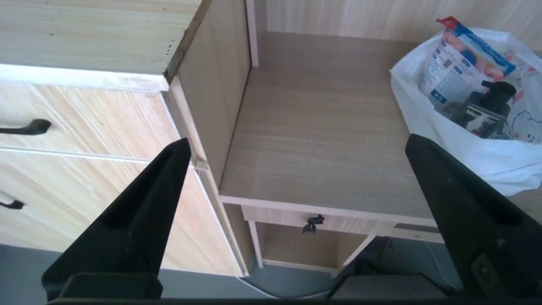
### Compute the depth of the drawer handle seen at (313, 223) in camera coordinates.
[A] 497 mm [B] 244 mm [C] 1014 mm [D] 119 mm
A

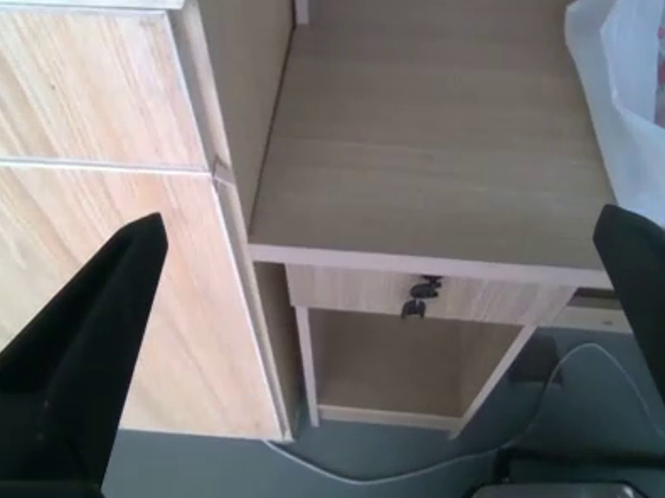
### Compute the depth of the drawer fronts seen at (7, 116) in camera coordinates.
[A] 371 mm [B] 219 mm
A

